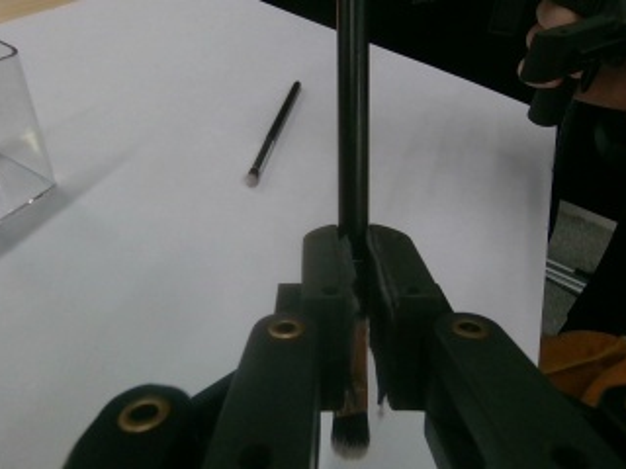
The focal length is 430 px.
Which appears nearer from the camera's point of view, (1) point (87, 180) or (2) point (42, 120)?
(1) point (87, 180)

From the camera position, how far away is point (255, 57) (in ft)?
1.39

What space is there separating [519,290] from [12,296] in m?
0.30

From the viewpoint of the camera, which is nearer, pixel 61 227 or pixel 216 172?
pixel 61 227

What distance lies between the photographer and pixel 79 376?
0.624ft

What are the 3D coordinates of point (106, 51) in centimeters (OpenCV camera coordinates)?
(-18.3, -16.2, 37.5)

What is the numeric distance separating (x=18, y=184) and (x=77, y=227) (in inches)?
1.47

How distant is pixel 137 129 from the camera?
1.027 feet

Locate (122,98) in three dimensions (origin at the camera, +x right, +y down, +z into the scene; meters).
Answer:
(-0.150, -0.107, 0.334)

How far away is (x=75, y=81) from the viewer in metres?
0.34

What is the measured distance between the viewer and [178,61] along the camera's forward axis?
38.8 centimetres

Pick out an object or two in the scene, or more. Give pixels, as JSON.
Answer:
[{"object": "makeup brush", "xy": [351, 126]}]

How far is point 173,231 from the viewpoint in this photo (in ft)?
0.84

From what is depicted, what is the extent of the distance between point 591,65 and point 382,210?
15.2 cm

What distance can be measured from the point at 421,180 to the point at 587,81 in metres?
0.14

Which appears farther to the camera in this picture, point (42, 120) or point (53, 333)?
point (42, 120)

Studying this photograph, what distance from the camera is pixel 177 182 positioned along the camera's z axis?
0.28 m

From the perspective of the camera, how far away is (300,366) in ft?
0.20
